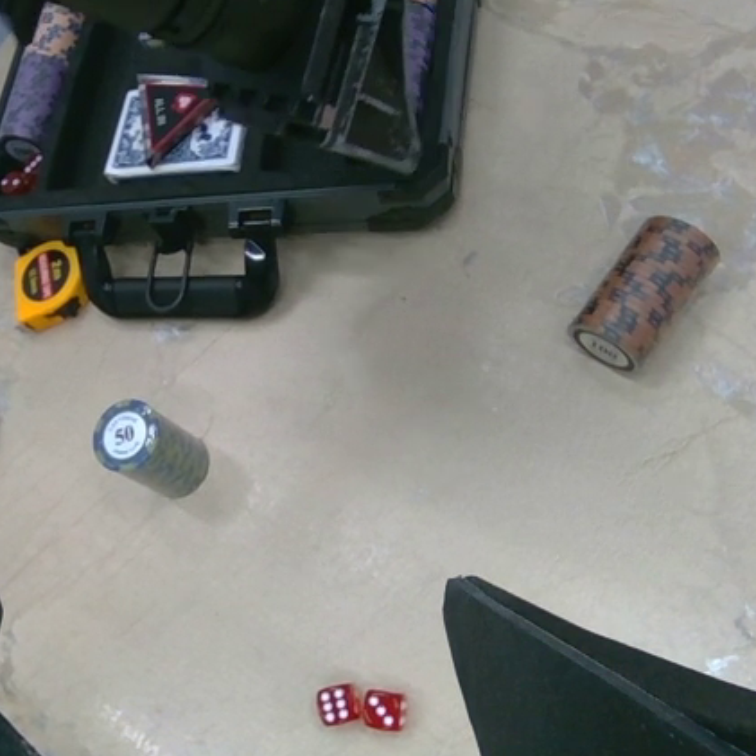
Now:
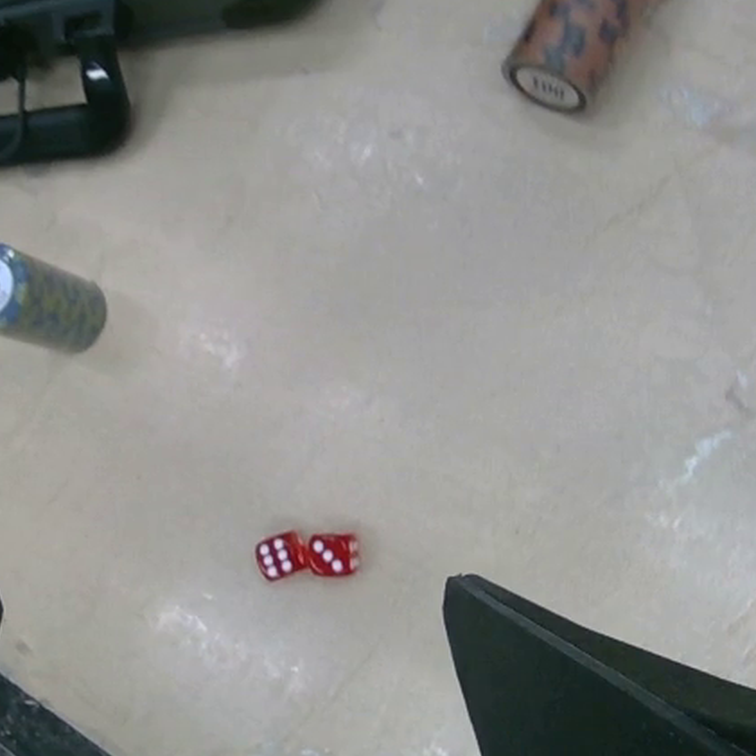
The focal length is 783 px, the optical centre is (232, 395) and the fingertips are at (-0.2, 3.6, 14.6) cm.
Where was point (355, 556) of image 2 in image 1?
[404, 714]
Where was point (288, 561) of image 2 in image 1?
[345, 709]
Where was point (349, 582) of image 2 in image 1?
[396, 738]
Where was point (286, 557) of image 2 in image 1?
[343, 706]
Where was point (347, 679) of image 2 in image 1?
out of view
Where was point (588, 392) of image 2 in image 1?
[618, 602]
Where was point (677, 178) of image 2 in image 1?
[704, 436]
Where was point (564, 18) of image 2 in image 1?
[621, 302]
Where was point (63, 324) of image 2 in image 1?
[176, 473]
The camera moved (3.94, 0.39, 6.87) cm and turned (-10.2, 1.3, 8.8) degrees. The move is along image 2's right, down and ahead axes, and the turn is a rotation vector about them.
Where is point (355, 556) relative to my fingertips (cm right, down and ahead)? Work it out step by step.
In image 1: (404, 714)
Lens distortion: small
Without the rotation = (404, 714) rotated by (10.2, -1.3, -8.8) degrees = (411, 534)
Disparity in x = 411 - 355 = 56 px
Pixels from centre = 411 - 232 = 179 px
Depth = (focal length * move right - pixels from centre * move ahead) / disparity = (783 * 3.94 - 179 * 6.87) / 56 = (3085.02 - 1229.73) / 56 = 1855.29 / 56 = 33.1 cm
Right of the camera = (x - centre x) * depth / focal length = (355 - 232) * 33.1 / 783 = 5.2 cm
Down from the camera = (y - centre y) * depth / focal length = (556 - 395) * 33.1 / 783 = 6.8 cm
From the fingertips = (right, down, depth) - fingertips = (5.2, 6.8, 33.1) - (-0.2, 3.6, 14.6) = (5.4, 3.2, 18.5) cm
Between the fingers? no
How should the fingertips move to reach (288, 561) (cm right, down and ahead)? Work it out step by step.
In image 1: (345, 709)
Lens distortion: small
Without the rotation = (345, 709) rotated by (10.2, -1.3, -8.8) degrees = (356, 538)
Disparity in x = 356 - 288 = 68 px
Pixels from centre = 356 - 232 = 124 px
Depth = (focal length * move right - pixels from centre * move ahead) / disparity = (783 * 3.94 - 124 * 6.87) / 68 = (3085.02 - 851.88) / 68 = 2233.14 / 68 = 32.8 cm
Right of the camera = (x - centre x) * depth / focal length = (288 - 232) * 32.8 / 783 = 2.3 cm
Down from the camera = (y - centre y) * depth / focal length = (561 - 395) * 32.8 / 783 = 7.0 cm
From the fingertips = (right, down, depth) - fingertips = (2.3, 7.0, 32.8) - (-0.2, 3.6, 14.6) = (2.5, 3.4, 18.2) cm
Between the fingers? no
